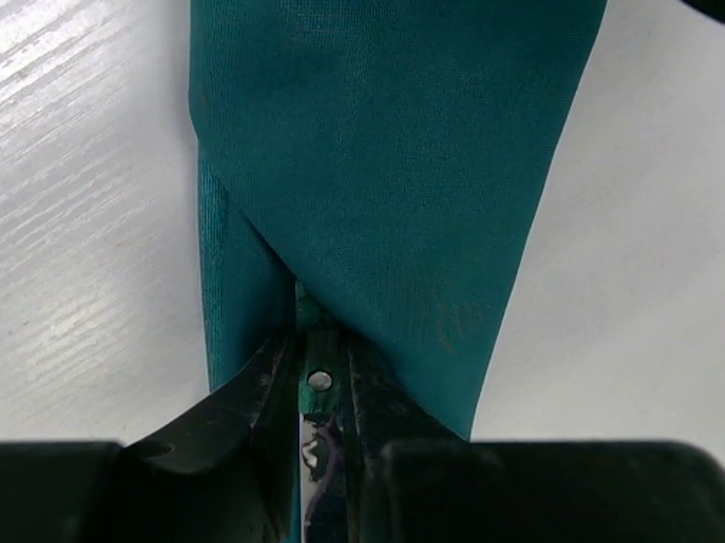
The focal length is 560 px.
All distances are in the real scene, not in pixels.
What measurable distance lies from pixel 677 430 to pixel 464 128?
18.9 centimetres

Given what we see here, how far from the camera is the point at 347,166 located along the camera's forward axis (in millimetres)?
128

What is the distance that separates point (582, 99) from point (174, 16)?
105 mm

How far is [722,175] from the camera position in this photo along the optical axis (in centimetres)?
18.1

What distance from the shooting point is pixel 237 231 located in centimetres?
13.1

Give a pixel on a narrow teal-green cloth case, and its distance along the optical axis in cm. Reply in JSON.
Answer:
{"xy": [381, 141], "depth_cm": 12.7}

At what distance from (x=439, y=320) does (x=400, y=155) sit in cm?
4.7

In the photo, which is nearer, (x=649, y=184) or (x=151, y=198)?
(x=151, y=198)

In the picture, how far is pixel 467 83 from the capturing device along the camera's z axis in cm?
12.8

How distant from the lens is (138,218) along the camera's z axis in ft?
0.43

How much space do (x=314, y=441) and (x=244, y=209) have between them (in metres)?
0.06

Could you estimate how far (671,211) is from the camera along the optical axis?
0.596 ft

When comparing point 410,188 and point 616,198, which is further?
point 616,198

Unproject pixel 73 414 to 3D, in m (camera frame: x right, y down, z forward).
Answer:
(-0.081, 0.040, 0.152)

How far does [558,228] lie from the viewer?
0.561 feet

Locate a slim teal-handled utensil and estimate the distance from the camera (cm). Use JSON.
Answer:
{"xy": [313, 420], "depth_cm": 13.0}

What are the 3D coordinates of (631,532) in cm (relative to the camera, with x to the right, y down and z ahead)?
(1.5, 1.4, 3.1)

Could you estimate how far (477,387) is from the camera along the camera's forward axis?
170 millimetres

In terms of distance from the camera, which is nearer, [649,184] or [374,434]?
[374,434]
